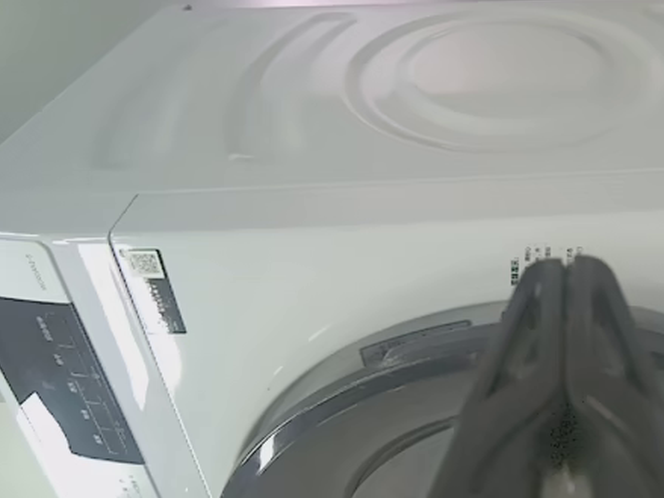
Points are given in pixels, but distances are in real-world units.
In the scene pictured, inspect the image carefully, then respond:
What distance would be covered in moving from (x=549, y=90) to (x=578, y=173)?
12.8 centimetres

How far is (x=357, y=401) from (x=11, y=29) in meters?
1.159

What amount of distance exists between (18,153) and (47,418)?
197 mm

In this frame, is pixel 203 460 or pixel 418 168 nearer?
pixel 418 168

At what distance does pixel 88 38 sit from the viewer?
1.401m

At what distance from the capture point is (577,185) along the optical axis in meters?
0.454

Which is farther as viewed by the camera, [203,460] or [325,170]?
[203,460]

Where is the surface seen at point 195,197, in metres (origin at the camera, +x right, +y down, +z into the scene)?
(-0.081, -0.034, 0.515)

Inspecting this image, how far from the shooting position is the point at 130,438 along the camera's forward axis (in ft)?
2.121

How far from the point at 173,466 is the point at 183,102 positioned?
0.901 feet

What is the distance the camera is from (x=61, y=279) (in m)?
0.549

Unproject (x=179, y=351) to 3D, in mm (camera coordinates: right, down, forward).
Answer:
(-92, 64, 540)

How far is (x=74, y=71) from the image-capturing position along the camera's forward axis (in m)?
1.437

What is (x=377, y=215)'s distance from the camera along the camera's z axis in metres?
0.469

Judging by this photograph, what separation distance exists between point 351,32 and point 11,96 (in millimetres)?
944

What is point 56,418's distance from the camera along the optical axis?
654 millimetres

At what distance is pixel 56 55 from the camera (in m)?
1.428

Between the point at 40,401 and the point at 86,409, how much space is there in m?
0.031

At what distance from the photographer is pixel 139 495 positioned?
25.74 inches

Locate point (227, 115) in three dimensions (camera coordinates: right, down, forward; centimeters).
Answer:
(-7.6, -10.2, 60.8)
